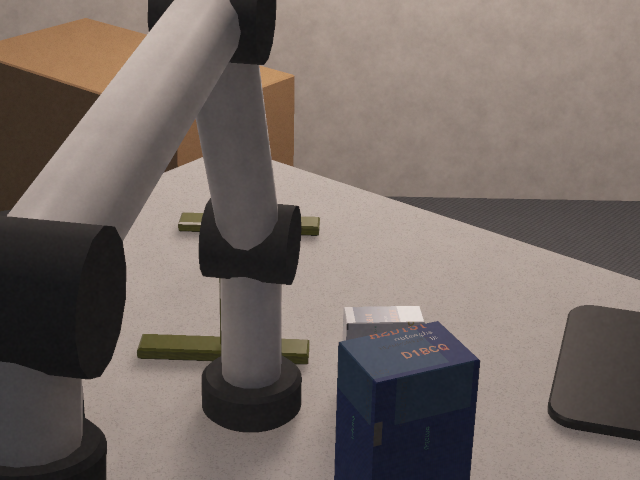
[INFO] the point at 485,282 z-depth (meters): 1.33
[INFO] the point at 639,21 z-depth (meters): 3.63
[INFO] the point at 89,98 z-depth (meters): 2.93
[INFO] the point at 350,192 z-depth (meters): 1.54
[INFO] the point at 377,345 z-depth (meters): 0.90
